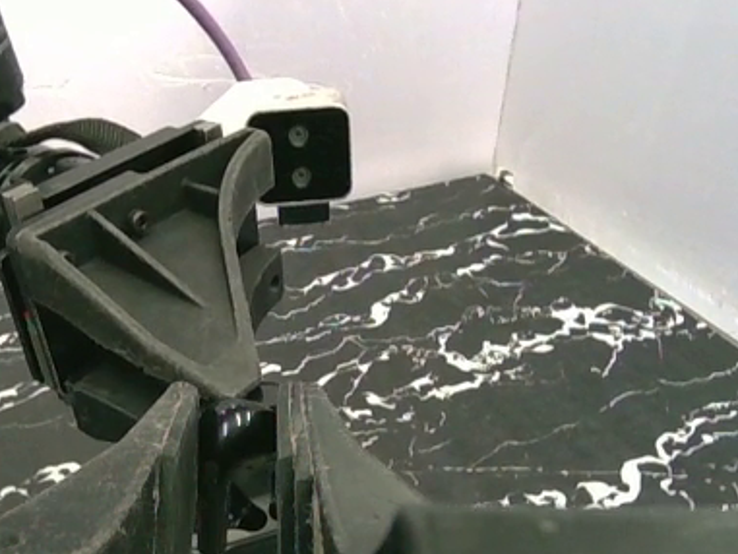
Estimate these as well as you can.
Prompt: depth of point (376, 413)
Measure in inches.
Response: Around 20.4 inches.

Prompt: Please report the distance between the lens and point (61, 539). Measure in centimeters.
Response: It's about 6.7 centimeters away.

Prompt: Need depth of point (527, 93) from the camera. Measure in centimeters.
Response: That's 81.6 centimeters.

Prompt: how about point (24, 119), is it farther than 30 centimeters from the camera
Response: Yes.

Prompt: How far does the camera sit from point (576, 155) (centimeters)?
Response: Approximately 77.4 centimeters.

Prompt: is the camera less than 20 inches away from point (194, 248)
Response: Yes.

